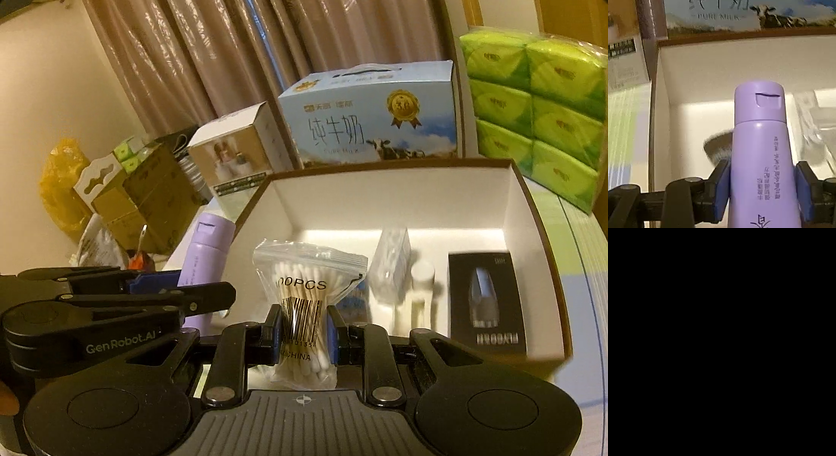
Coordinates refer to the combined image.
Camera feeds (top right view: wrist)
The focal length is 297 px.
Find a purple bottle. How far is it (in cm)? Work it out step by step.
Position in the image: (762, 168)
Opposite edges: (730, 165), (793, 165)
Size in the image = 793 − 730 = 63 px
Physical size ≈ 3.0 cm
Depth = focal length × physical size ÷ size in the image = 297 × 3.0 ÷ 63 = 14.1 cm
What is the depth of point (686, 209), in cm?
8.2
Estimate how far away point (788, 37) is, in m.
0.386
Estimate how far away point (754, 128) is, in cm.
14.4
